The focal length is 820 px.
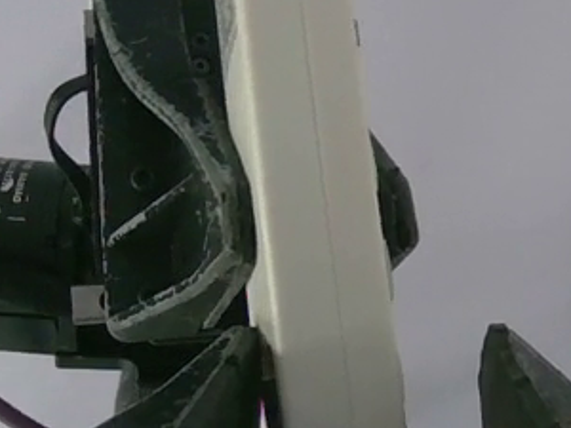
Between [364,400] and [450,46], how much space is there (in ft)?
1.856

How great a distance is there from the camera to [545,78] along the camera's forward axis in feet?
2.182

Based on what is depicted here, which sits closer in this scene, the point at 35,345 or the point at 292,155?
the point at 292,155

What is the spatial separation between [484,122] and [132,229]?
0.520 metres

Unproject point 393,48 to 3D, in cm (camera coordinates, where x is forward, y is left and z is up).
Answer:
(65.6, -8.8, 13.2)

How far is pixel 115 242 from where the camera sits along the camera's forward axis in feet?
0.690

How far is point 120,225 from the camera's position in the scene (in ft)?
0.693

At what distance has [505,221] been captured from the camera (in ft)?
2.320

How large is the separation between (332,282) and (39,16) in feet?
1.799

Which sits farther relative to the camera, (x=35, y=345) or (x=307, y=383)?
(x=35, y=345)

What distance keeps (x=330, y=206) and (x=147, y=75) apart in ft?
0.272

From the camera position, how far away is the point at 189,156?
0.205 m

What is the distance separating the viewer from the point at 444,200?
700mm

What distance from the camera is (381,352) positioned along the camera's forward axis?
0.422ft

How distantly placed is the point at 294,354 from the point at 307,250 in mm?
17

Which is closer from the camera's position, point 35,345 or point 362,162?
point 362,162

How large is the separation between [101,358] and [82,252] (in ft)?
0.159

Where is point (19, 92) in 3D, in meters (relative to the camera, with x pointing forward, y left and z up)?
(0.643, 0.194, 0.090)

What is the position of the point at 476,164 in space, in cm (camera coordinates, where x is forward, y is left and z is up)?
(68.9, -16.4, 4.2)

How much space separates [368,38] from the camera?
655 millimetres

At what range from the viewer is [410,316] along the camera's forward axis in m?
0.741
